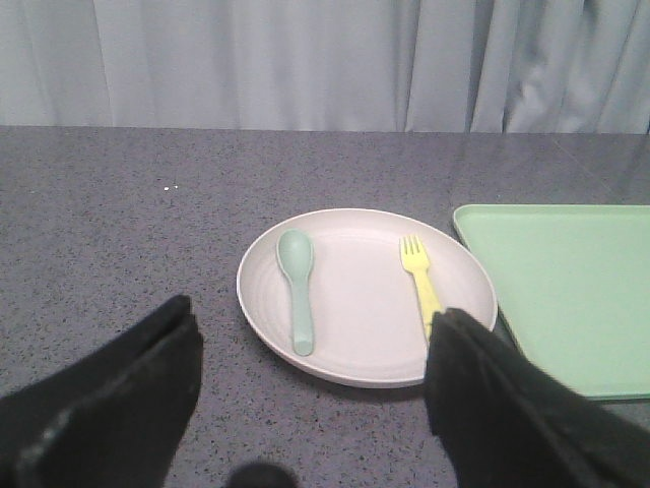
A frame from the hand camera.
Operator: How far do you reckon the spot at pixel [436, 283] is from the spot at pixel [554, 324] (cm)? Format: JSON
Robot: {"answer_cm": 10.6}
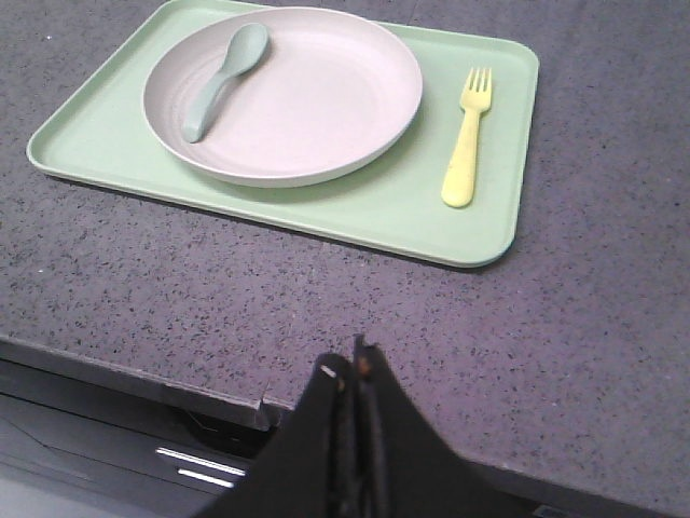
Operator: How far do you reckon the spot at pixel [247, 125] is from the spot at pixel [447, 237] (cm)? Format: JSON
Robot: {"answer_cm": 19.1}
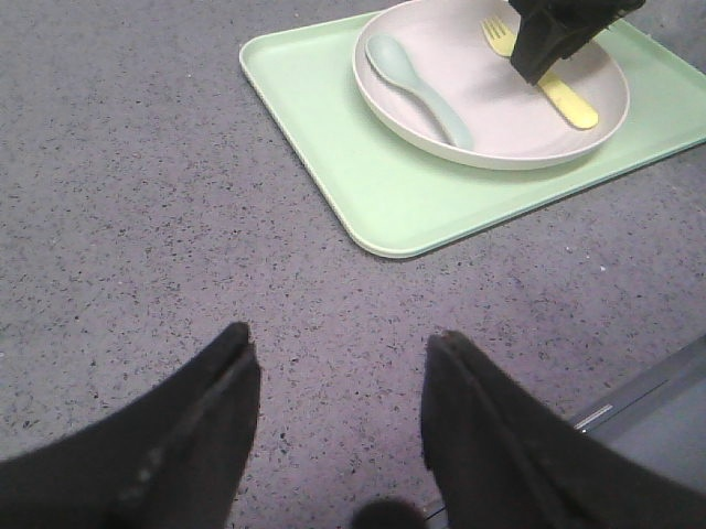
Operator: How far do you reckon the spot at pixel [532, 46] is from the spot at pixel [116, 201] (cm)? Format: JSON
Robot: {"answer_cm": 32.7}
